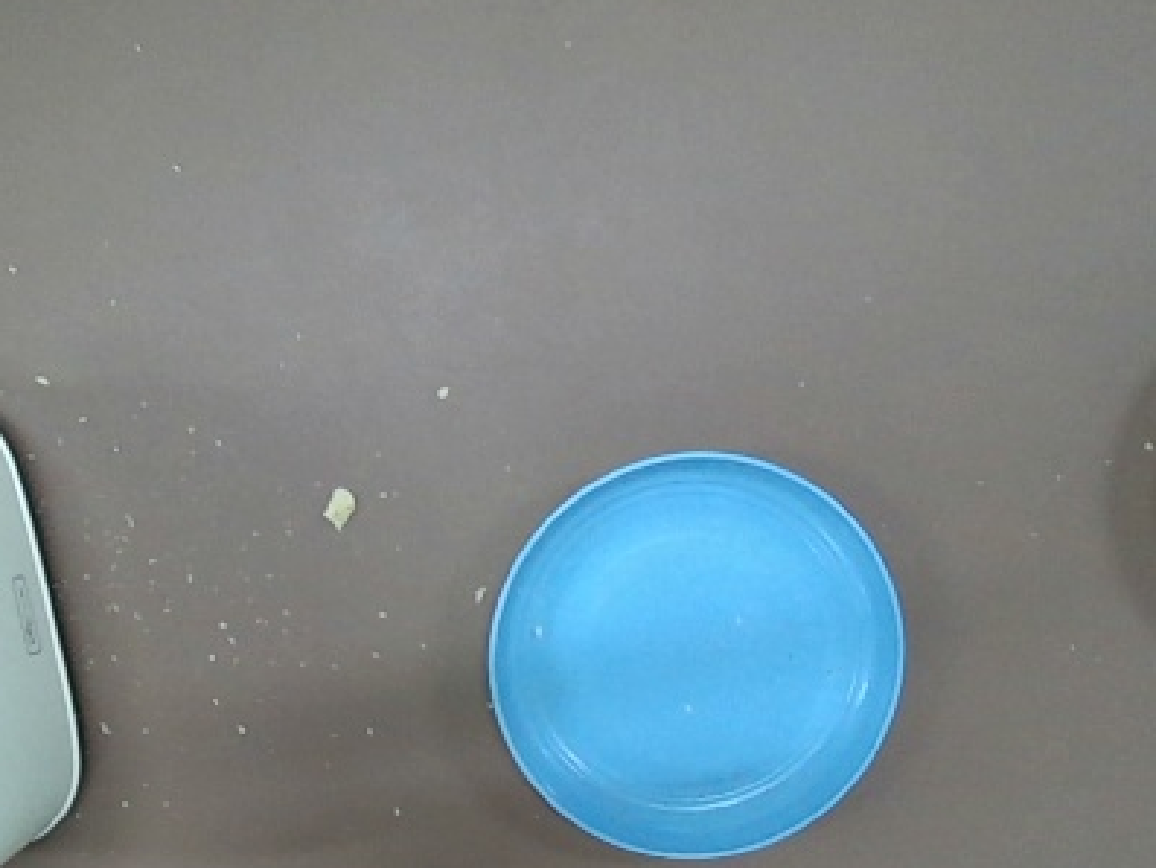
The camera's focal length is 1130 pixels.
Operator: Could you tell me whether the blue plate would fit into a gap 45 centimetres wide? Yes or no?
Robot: yes
